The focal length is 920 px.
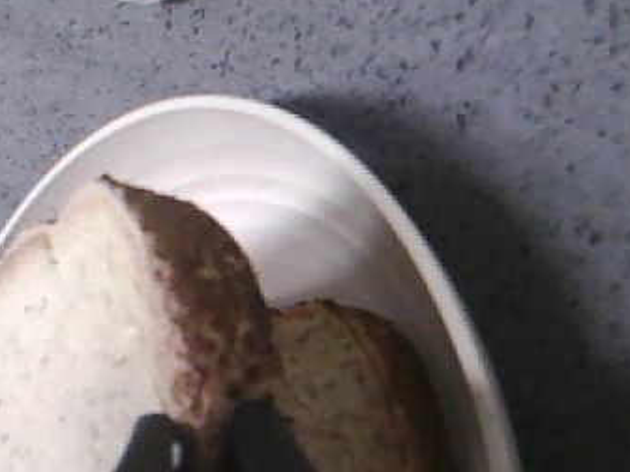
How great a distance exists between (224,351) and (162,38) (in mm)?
162

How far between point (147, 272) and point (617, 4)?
0.098 metres

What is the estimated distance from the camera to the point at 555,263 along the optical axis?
15.8cm

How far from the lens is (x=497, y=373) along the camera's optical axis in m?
0.160

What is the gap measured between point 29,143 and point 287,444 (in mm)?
215

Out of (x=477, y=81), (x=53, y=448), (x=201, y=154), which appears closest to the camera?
(x=53, y=448)

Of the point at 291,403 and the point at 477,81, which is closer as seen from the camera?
the point at 291,403

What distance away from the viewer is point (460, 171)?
17.6 cm

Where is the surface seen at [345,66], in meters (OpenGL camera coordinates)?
(0.007, 0.037, -0.204)

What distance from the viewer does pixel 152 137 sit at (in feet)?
0.682

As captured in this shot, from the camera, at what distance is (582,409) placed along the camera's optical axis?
0.148 metres

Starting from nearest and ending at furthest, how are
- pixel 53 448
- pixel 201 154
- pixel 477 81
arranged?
pixel 53 448
pixel 477 81
pixel 201 154

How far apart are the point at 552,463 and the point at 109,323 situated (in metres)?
0.071

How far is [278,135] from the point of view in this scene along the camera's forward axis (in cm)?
17.3

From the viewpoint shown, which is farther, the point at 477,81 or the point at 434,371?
the point at 477,81

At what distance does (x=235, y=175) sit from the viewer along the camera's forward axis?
197 mm

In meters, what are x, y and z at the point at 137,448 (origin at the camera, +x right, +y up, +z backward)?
(-0.020, -0.024, -0.101)

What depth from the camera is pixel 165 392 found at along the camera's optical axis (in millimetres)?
110

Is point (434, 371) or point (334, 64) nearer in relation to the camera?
point (434, 371)

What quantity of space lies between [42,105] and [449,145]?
16.1cm

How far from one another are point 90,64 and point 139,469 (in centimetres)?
20.5

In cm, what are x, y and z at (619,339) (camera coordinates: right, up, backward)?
(4.5, -1.6, -14.7)

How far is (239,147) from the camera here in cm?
19.0
